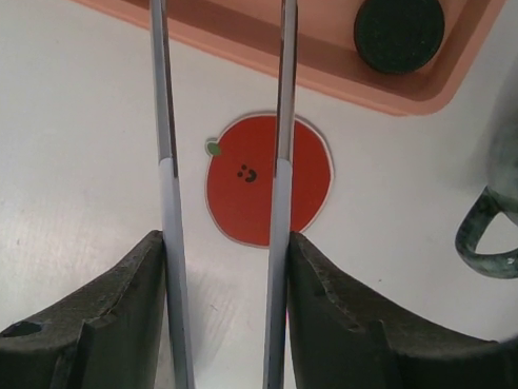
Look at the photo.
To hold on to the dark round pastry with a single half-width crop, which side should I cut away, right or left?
left

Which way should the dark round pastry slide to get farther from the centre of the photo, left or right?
right

